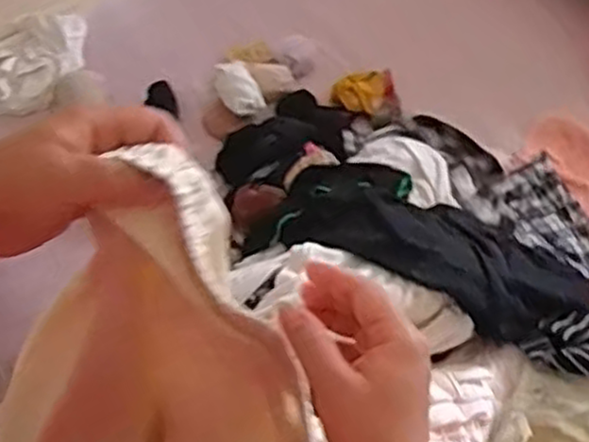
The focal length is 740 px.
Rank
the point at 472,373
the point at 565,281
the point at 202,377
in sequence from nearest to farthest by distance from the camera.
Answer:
the point at 202,377
the point at 472,373
the point at 565,281

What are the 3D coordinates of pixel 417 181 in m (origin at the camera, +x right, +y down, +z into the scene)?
(0.175, -0.054, 1.075)

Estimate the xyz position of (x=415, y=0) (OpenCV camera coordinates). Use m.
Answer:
(0.214, -0.390, 1.369)

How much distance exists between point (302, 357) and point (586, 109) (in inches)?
42.54

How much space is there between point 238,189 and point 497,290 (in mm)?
393

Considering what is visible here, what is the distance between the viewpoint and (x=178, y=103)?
1.195m

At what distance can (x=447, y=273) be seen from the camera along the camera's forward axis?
905mm

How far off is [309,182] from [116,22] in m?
0.471

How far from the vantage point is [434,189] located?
108.0 centimetres

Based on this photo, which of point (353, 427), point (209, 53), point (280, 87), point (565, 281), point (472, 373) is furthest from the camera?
point (209, 53)

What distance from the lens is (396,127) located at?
3.819 ft

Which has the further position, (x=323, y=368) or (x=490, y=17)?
(x=490, y=17)

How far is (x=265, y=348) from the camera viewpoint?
1.492 feet

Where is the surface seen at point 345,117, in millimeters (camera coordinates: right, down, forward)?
(79, -159, 1179)

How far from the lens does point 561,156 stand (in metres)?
1.207

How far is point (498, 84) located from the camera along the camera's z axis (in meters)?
1.359

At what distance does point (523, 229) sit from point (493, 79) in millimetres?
408

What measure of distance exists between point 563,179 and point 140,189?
3.080 ft

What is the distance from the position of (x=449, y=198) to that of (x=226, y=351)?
2.228 ft

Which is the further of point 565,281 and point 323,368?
point 565,281

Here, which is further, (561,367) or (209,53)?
(209,53)

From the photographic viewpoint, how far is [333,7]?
135.8 cm

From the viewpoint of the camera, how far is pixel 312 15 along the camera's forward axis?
1.364m
